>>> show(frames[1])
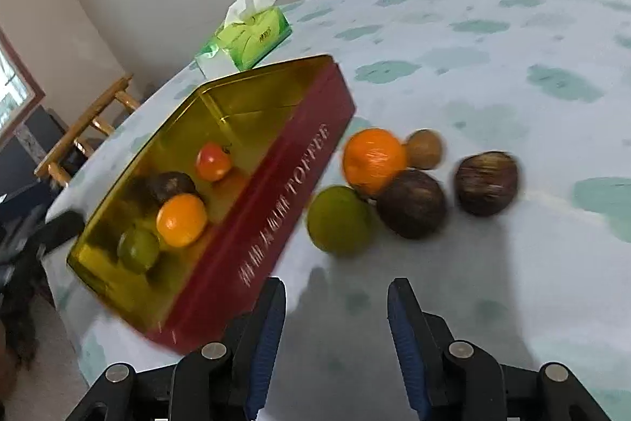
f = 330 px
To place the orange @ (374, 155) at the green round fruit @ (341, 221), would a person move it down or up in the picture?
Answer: down
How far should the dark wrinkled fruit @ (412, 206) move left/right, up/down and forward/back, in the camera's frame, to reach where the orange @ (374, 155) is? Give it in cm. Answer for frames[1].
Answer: left 1.7; up 2.7; forward 1.9
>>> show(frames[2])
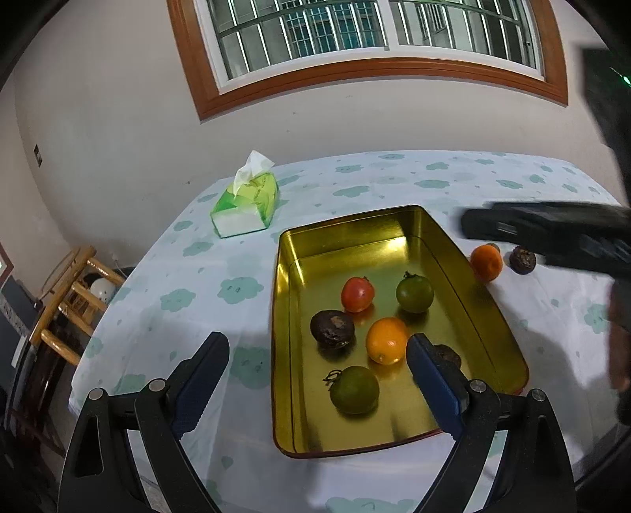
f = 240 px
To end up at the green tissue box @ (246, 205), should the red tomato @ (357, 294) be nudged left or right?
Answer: left
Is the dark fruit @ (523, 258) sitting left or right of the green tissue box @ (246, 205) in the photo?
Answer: right
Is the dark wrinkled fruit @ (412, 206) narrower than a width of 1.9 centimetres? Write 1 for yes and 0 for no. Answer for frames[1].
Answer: 0
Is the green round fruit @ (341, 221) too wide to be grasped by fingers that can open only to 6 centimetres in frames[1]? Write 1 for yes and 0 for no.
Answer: 0
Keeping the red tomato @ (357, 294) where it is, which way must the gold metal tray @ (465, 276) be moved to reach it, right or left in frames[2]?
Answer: left
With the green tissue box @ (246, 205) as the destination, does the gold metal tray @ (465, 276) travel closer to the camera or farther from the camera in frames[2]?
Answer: farther
